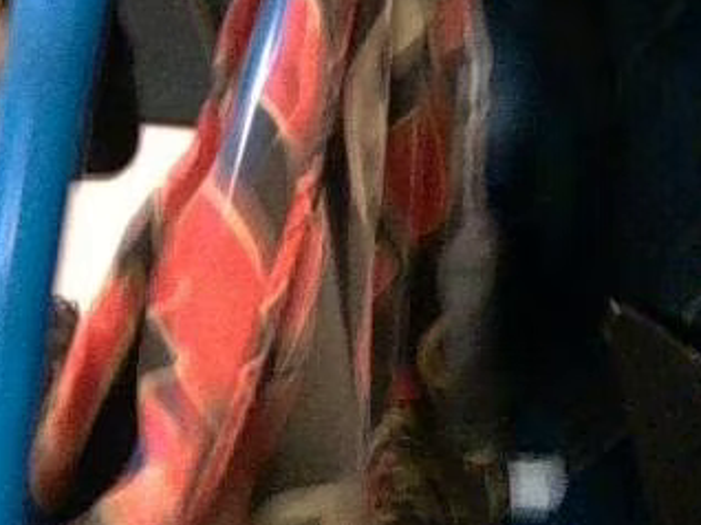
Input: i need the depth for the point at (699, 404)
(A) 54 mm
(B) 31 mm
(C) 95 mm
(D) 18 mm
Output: (C) 95 mm
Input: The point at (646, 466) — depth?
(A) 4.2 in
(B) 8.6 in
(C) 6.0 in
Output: (A) 4.2 in
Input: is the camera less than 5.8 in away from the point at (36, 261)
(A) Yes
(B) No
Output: (A) Yes
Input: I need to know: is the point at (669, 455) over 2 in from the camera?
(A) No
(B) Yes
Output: (B) Yes
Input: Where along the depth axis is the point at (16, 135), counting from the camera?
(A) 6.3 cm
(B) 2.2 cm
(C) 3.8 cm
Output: (A) 6.3 cm
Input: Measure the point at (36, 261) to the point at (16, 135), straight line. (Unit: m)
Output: 0.010 m
